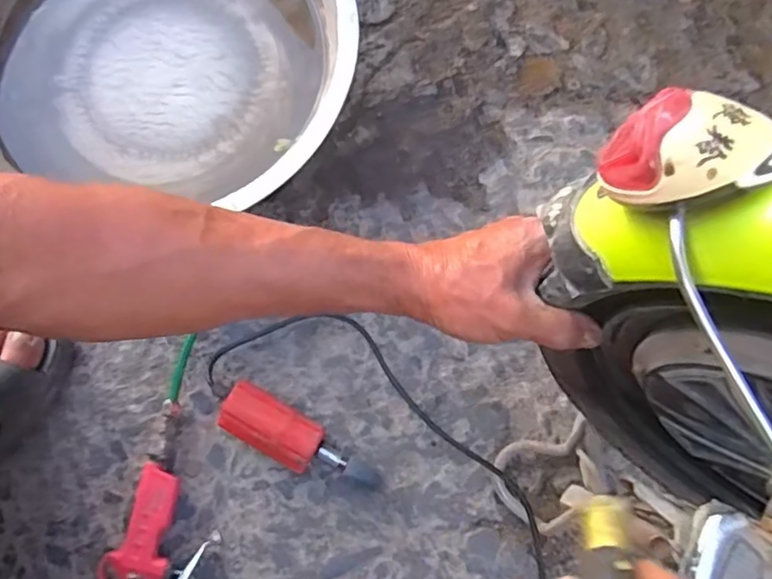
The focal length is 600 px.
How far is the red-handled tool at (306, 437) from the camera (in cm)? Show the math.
Opposite edges: (223, 398), (377, 489)
Real span across the view: about 15.4 cm
Apparent span = sqrt((377 - 223)^2 + (489 - 398)^2) = 179 px
Depth = focal length * real span / apparent span = 600 * 15.4 / 179 = 51.6 cm
